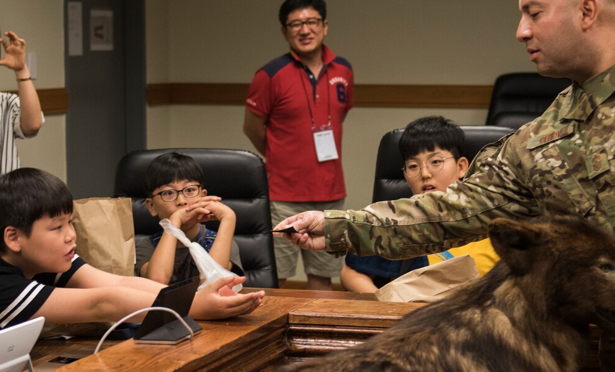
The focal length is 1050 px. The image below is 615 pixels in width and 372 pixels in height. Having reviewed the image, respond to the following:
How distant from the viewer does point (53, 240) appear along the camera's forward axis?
2522 mm

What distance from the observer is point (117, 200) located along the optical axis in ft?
10.2

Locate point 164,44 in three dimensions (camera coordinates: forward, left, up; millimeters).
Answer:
(7667, 1044, 1028)

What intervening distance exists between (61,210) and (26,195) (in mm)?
93

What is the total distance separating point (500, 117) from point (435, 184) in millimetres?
3267

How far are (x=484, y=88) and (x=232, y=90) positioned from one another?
1.82m

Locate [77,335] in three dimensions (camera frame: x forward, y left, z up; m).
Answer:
(2.64, 0.58, -0.38)

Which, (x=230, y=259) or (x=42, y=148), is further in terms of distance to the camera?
(x=42, y=148)

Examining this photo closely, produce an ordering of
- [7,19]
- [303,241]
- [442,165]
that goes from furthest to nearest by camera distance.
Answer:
1. [7,19]
2. [442,165]
3. [303,241]

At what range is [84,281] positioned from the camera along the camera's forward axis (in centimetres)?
259

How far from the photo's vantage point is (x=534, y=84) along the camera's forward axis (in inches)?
258

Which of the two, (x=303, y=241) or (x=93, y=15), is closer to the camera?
(x=303, y=241)

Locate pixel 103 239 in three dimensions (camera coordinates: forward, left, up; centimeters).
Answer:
(303, 59, -16)

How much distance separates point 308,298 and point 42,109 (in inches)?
149

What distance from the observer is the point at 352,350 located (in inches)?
67.5

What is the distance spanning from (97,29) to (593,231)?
17.7 ft

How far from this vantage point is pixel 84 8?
665 centimetres

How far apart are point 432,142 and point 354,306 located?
3.73 feet

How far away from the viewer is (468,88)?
23.4 feet

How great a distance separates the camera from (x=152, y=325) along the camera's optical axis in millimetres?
2021

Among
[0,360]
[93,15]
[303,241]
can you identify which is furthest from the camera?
[93,15]

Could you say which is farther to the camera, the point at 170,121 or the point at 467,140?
the point at 170,121

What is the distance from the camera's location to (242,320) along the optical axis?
2229 millimetres
